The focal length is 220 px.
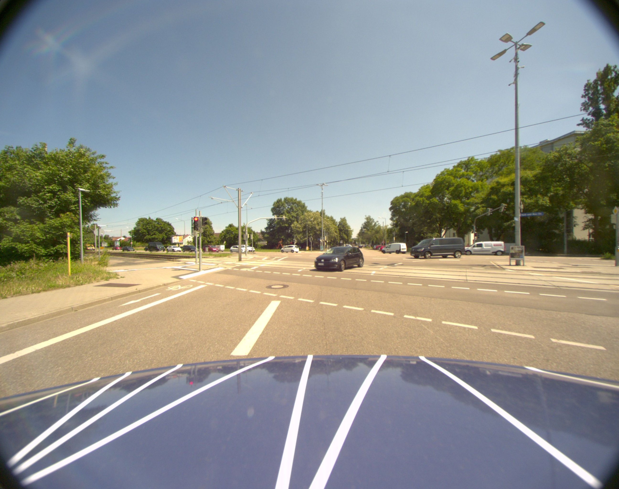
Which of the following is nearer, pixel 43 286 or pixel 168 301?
pixel 168 301

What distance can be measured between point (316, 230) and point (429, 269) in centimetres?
4851

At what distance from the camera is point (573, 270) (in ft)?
39.4

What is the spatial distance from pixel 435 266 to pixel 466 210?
27.1 meters

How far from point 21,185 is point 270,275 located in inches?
689

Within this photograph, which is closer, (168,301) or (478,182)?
(168,301)

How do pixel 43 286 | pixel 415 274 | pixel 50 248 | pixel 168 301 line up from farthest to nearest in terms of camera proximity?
pixel 50 248 > pixel 415 274 > pixel 43 286 > pixel 168 301

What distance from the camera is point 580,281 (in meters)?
9.26

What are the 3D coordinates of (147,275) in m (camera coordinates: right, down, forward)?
(-8.73, 1.51, 11.64)

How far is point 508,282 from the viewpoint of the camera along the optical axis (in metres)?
9.20

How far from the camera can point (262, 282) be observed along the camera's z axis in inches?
391

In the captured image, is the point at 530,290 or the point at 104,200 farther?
the point at 104,200

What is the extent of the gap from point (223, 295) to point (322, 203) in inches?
1605

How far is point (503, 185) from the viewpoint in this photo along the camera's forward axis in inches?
1205

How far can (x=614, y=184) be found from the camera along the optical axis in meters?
22.8

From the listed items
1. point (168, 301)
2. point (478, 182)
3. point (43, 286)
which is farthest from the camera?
point (478, 182)

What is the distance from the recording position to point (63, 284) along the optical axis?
25.6 ft

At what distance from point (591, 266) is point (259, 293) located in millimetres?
20126

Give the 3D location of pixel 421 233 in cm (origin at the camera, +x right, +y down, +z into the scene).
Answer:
(3751, -444, 7368)

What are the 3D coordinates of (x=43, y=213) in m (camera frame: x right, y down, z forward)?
(-17.52, -2.21, 14.23)

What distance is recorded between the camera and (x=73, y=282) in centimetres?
826

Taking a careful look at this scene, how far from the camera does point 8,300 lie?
611 centimetres

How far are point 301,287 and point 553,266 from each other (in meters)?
17.1
